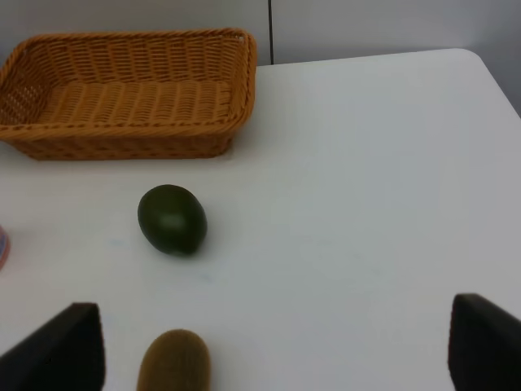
Q: How far in front of the tool tip does the kiwi at <173, 362> sit along the gripper's axis, ignoring sideways offset?
A: 18.0 cm
Q: My hand camera: how far up or down to the kiwi at <173, 362> from my aim?
A: 16.6 cm down
Q: Figure out the distance from the fingertips to the dark green fruit at <170, 220>.
A: 32.1 cm
Q: Sideways, where's the kiwi at <173, 362> compared to the fingertips?
A: 6.4 cm left
